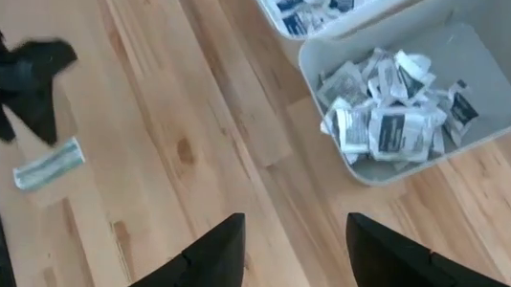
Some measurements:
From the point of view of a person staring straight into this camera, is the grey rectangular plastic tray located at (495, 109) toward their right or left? Left.
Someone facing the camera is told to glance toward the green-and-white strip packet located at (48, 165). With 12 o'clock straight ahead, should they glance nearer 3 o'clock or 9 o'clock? 3 o'clock.
